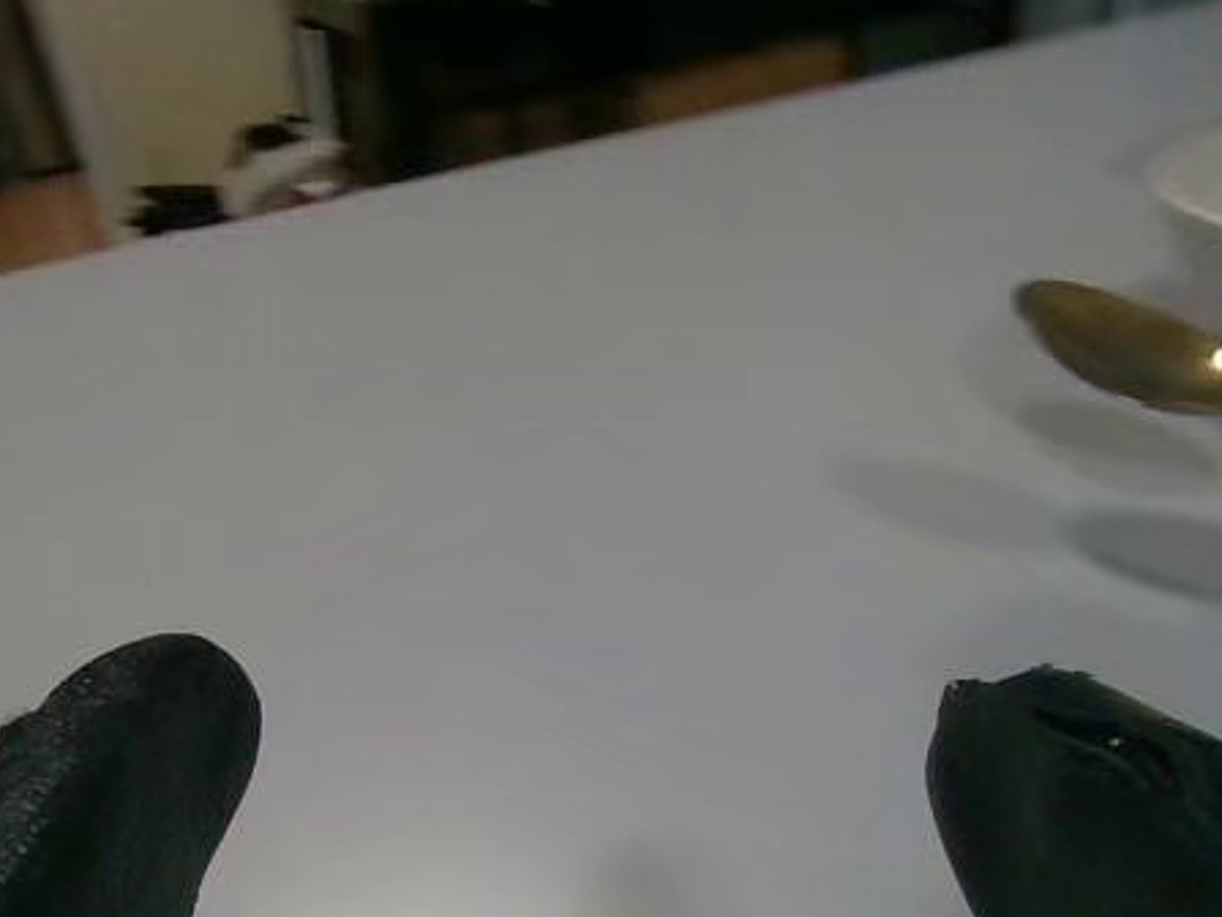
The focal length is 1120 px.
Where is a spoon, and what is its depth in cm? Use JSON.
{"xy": [1130, 347], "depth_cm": 27.5}
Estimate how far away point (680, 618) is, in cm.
30.3
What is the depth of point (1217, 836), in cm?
6.8
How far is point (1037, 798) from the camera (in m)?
0.084
